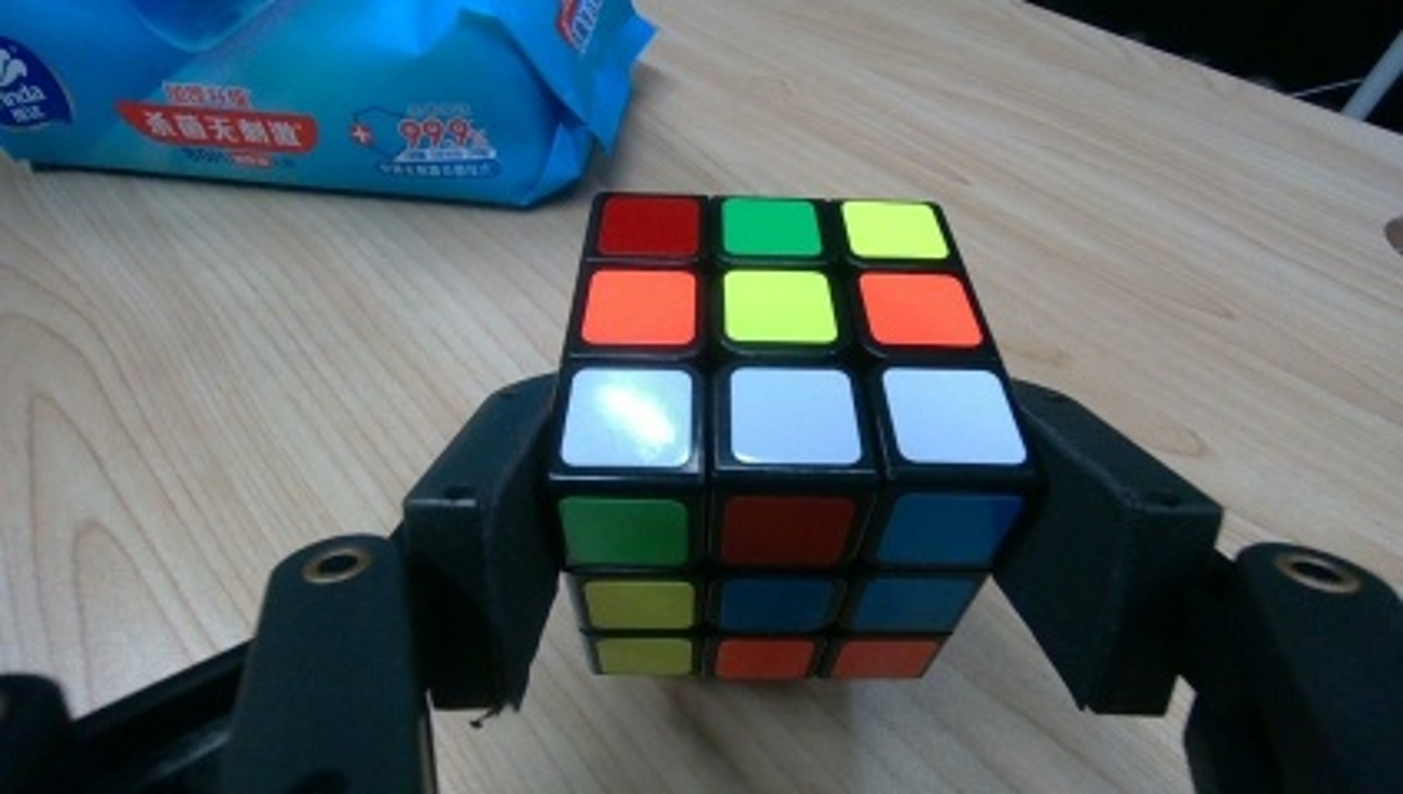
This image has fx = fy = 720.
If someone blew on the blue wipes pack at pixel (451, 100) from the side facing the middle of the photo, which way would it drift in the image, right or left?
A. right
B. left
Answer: B
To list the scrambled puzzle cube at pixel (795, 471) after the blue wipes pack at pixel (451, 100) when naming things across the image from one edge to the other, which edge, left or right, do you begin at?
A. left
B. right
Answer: A
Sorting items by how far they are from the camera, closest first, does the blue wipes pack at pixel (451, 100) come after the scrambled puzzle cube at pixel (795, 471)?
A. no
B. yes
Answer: B
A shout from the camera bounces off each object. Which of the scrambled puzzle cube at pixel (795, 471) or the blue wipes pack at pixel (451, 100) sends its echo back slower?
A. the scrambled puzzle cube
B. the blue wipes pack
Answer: B
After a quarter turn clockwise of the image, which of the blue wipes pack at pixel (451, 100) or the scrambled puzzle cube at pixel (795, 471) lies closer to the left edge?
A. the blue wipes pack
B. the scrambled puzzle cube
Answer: B
